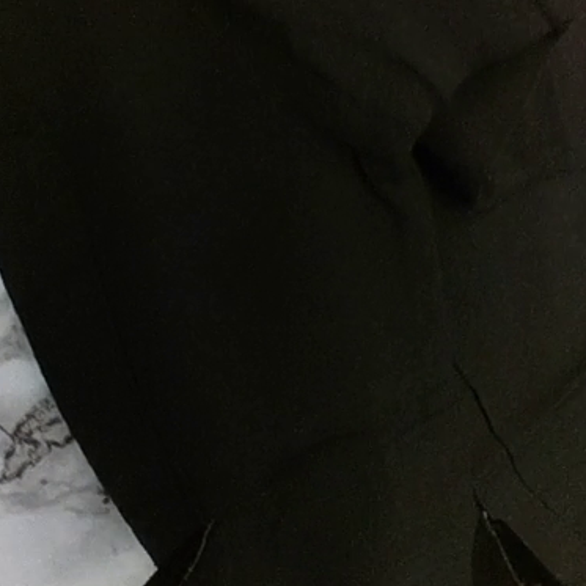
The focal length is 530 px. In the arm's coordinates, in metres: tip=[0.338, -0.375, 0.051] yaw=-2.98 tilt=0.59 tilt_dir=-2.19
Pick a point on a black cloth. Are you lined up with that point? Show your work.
Black cloth: at (341, 176)
Where the gripper would land: (288, 483)
Gap right in the picture ~ 0.016 m
Gap up in the picture ~ 0.077 m
Picture right, in the arm's axes = (cos(yaw), sin(yaw)) = (cos(-2.98), sin(-2.98)) = (-0.987, -0.161)
Picture up, in the arm's axes = (-sin(yaw), cos(yaw)) = (0.161, -0.987)
Move = gap right * picture right + gap up * picture up = 0.016 * (-0.987, -0.161) + 0.077 * (0.161, -0.987) = (-0.003, -0.079) m
Target = tip + move = (0.338, -0.375) + (-0.003, -0.079) = (0.335, -0.454) m
Distance to move = sqrt((-0.003)**2 + (-0.079)**2) = 0.079 m
Lined up (within 0.02 m)? 0.079 >= 0.02, so no
